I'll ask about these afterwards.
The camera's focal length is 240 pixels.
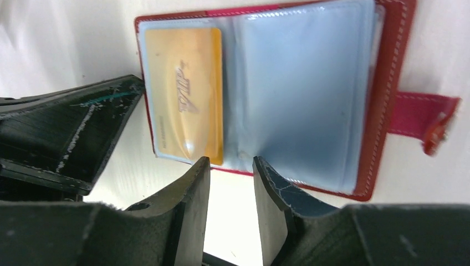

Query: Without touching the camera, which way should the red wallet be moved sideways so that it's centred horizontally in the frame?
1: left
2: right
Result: 1
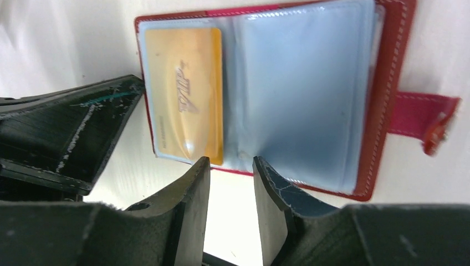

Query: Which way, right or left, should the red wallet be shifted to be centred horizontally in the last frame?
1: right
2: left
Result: 2
